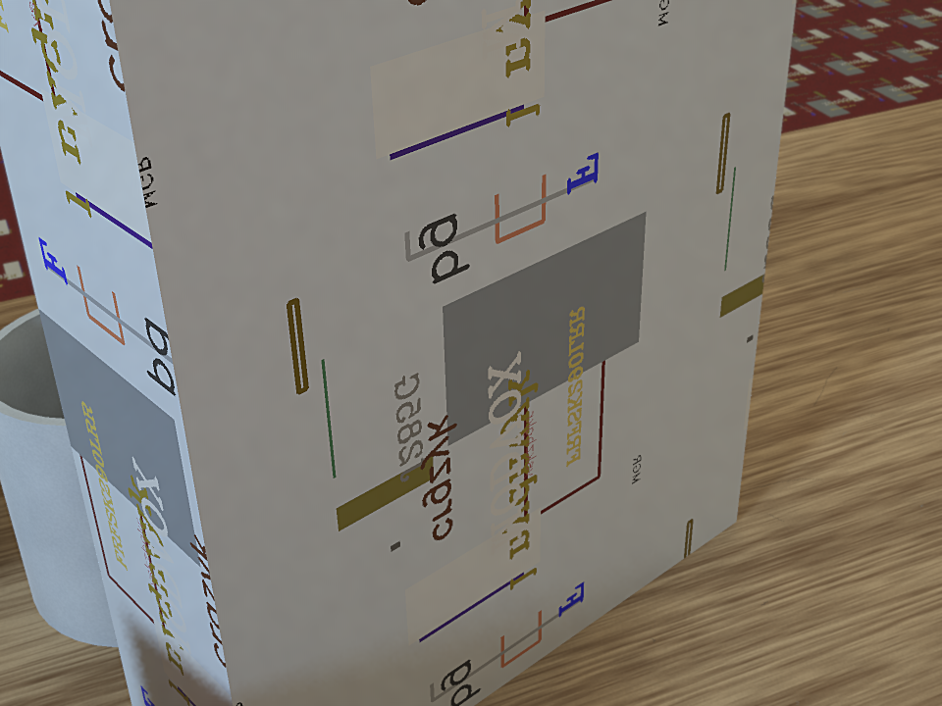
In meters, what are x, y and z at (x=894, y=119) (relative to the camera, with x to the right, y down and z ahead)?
(0.217, -0.120, 0.669)

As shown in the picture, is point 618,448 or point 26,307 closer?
point 618,448

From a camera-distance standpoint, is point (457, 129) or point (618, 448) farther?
point (618, 448)

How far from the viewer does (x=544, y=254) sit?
29.1cm

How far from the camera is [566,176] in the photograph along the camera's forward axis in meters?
0.285

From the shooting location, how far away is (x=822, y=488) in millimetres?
420

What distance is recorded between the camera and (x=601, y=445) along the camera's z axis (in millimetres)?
337

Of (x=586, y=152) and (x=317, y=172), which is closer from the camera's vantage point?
(x=317, y=172)

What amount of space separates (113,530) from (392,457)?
6.9 cm

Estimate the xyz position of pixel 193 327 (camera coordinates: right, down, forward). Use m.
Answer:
(-0.049, -0.004, 0.233)

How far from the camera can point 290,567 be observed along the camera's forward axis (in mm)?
275

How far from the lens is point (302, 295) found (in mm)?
247

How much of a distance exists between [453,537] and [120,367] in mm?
95

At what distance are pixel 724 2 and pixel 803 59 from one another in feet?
8.828

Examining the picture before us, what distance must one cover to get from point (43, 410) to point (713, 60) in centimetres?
21.7

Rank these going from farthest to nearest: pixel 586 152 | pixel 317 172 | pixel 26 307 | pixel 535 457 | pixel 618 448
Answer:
pixel 26 307, pixel 618 448, pixel 535 457, pixel 586 152, pixel 317 172

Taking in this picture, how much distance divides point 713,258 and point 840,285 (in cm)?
20.9

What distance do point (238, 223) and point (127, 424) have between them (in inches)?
2.26

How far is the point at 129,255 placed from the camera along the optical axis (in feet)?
0.752

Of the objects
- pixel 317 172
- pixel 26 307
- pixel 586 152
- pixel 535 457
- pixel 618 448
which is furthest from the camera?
pixel 26 307

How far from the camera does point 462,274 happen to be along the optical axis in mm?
275

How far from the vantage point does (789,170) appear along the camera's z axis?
0.621 metres

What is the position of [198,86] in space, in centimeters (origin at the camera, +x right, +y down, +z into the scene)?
(-4.5, -4.4, 21.4)
